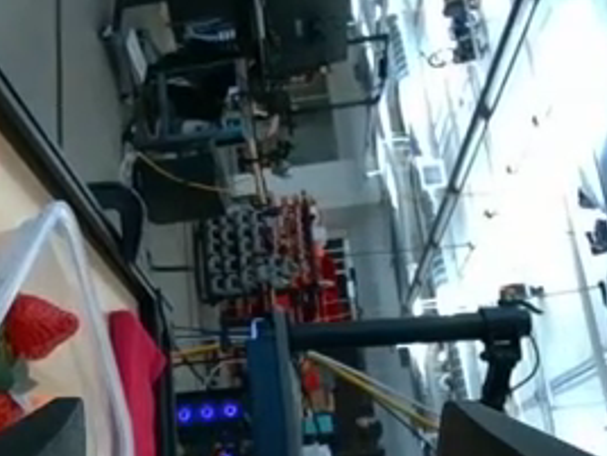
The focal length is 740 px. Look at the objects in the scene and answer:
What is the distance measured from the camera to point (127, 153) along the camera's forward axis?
4565 millimetres

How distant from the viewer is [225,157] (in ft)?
15.768

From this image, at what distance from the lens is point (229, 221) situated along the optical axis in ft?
15.370

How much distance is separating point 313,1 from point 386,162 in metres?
1.160

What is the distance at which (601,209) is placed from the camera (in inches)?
162.90

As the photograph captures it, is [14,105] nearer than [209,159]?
Yes

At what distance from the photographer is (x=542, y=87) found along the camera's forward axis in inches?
178.80

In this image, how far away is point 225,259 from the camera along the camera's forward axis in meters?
4.593

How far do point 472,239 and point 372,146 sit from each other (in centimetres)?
91.7

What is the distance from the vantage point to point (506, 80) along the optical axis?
473.2 centimetres

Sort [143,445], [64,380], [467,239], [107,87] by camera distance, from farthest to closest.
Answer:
[467,239] → [107,87] → [143,445] → [64,380]

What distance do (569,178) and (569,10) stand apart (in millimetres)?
926

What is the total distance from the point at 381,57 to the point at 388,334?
3911mm

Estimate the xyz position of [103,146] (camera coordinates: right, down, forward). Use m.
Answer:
(-1.049, -0.424, 3.770)

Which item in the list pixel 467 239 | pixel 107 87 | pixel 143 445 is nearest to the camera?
pixel 143 445

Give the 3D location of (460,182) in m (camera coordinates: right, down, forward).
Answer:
(0.946, -0.267, 4.757)

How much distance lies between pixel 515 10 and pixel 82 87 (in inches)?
99.39

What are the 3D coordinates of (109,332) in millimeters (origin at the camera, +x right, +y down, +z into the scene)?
(-180, 96, 659)

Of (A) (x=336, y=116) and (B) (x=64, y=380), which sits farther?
(A) (x=336, y=116)

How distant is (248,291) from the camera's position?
14.853ft

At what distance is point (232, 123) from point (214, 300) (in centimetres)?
111.8

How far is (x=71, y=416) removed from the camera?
93 millimetres

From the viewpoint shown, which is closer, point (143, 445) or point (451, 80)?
point (143, 445)
